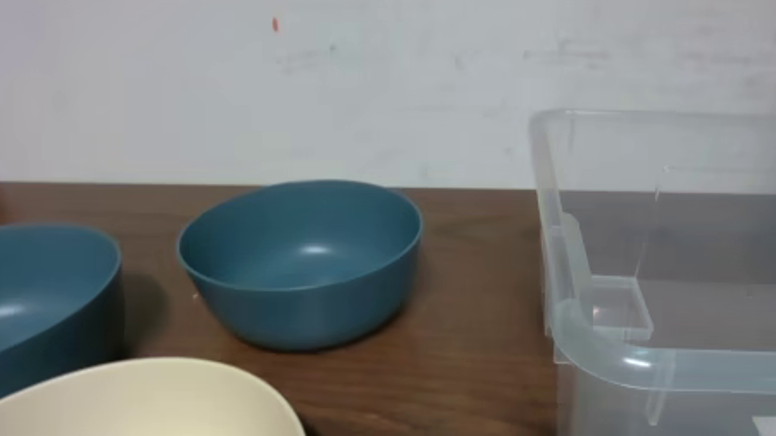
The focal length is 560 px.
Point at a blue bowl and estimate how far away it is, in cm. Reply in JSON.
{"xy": [300, 250], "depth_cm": 46.9}
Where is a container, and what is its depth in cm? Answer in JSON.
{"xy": [752, 321], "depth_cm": 39.7}
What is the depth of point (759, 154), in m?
0.39
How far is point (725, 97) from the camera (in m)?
0.55
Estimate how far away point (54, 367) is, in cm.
29.8
